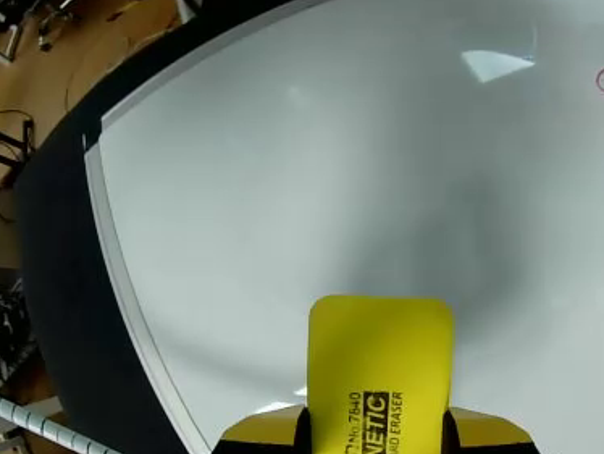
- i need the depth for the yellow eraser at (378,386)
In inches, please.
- About 3.6in.
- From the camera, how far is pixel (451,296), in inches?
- About 6.3in.
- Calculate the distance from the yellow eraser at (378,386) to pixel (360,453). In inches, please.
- About 0.9in.
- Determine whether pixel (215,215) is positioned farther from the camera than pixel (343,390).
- Yes.
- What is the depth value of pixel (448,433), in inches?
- About 3.1in.
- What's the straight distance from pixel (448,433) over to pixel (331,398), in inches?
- About 1.5in.
